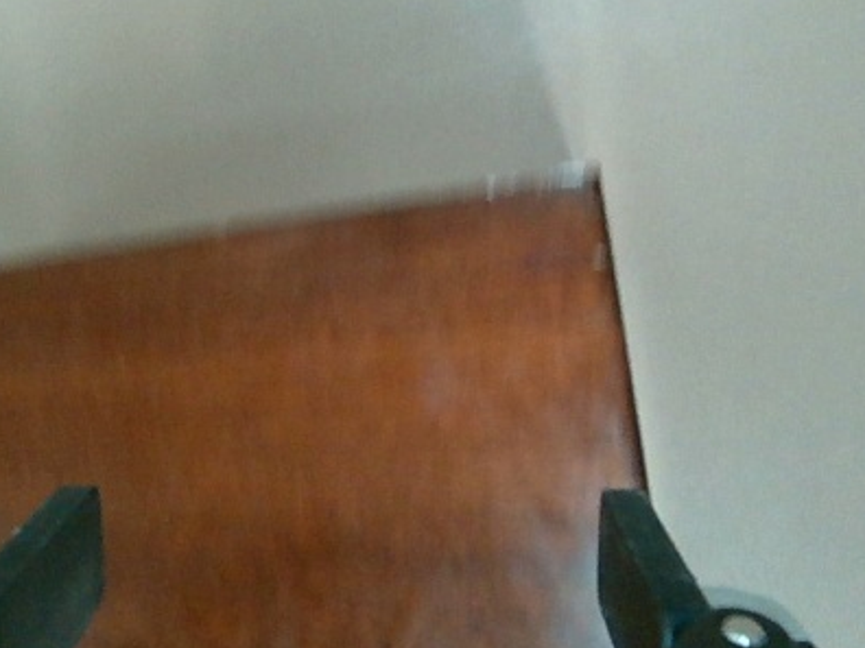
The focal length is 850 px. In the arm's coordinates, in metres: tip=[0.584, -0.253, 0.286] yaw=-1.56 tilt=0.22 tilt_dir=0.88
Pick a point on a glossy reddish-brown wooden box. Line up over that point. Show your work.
Glossy reddish-brown wooden box: at (245, 400)
Where the gripper would land: (415, 440)
Offset right in the picture: about -0.052 m
Offset up in the picture: about 0.012 m
Picture right, in the arm's axes = (cos(yaw), sin(yaw)) = (cos(-1.56), sin(-1.56)) = (0.011, -1.000)
Picture up, in the arm's axes = (-sin(yaw), cos(yaw)) = (1.000, 0.011)
Move = offset right * picture right + offset up * picture up = -0.052 * (0.011, -1.000) + 0.012 * (1.000, 0.011) = (0.011, 0.052) m
Goal = tip + move = (0.584, -0.253) + (0.011, 0.052) = (0.595, -0.201) m
Distance to move = sqrt(0.011^2 + 0.052^2) = 0.053 m
Already lined up (within 0.02 m)? 0.053 >= 0.02, so no
